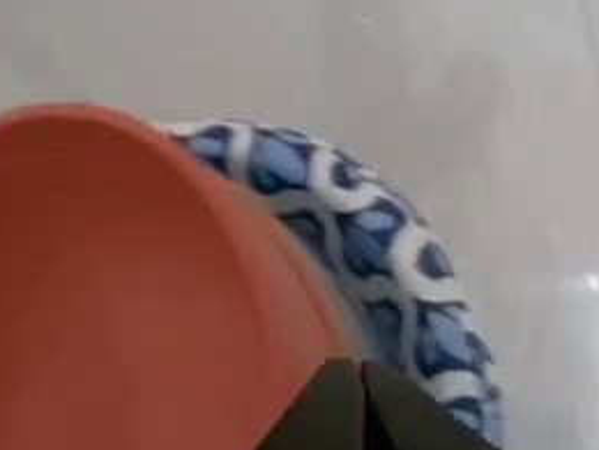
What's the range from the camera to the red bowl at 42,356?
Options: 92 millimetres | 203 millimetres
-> 203 millimetres
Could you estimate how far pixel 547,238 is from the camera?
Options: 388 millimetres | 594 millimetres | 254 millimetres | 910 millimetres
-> 254 millimetres
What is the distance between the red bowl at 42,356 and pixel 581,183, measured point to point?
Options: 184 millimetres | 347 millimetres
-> 184 millimetres
